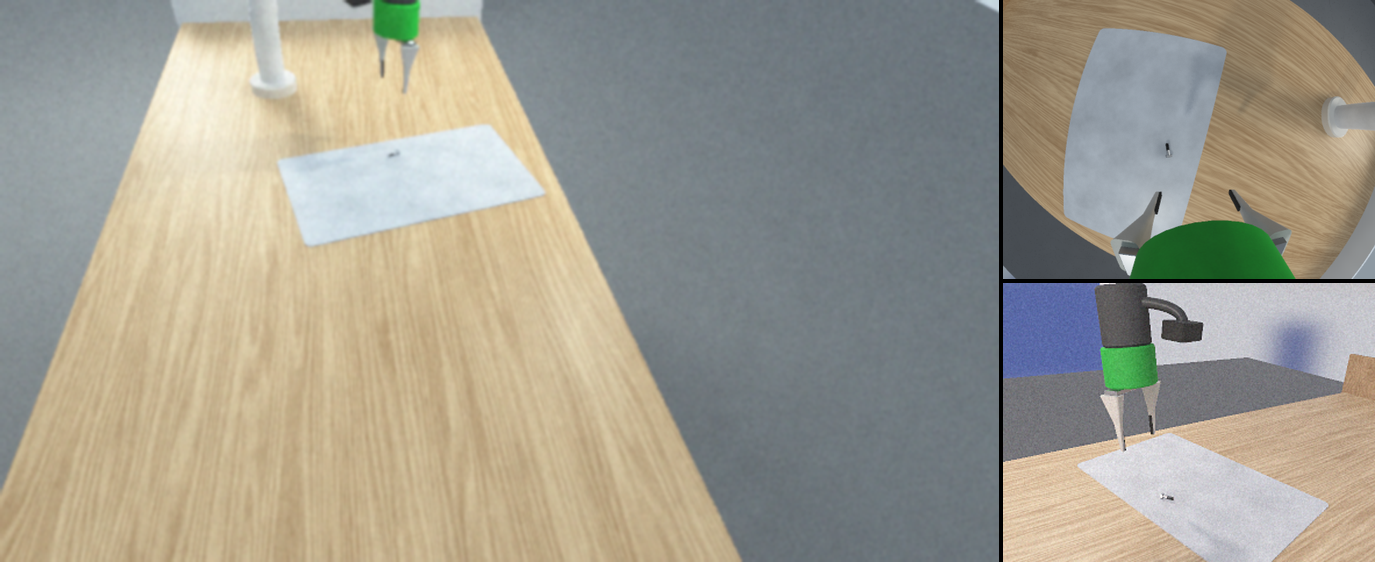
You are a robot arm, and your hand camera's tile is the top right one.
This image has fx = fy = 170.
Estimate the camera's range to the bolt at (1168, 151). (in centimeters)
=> 25.9
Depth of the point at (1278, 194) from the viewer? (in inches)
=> 11.0
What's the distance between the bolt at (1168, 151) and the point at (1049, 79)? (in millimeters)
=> 305
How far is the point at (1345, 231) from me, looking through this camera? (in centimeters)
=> 29.8
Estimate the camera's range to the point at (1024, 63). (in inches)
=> 9.7
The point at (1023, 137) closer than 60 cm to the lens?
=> Yes.
